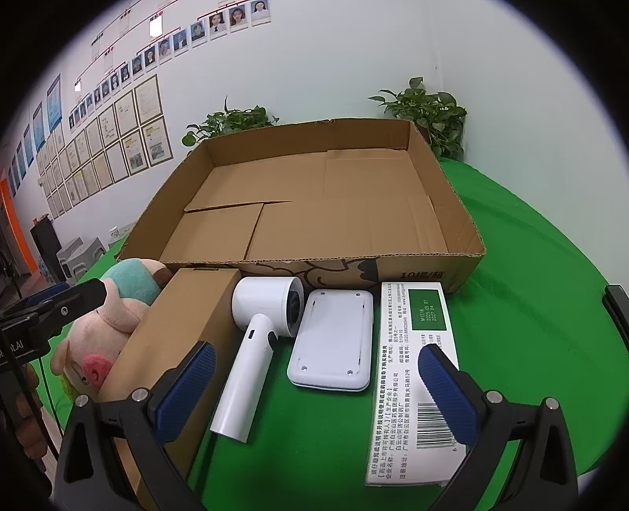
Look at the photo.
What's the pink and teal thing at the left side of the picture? It looks like a plush toy.
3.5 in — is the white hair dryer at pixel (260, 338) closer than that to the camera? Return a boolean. False
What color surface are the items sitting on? They're on a green surface.
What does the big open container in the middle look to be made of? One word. Cardboard
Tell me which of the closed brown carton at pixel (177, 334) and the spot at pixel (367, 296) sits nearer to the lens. The closed brown carton at pixel (177, 334)
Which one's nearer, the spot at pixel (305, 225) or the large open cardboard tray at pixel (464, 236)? The large open cardboard tray at pixel (464, 236)
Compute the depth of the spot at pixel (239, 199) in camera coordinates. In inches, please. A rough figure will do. 16 in
